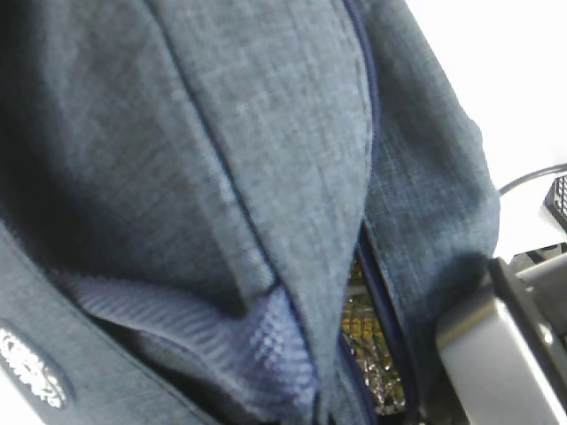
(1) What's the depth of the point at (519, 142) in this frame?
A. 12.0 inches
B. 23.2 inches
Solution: B
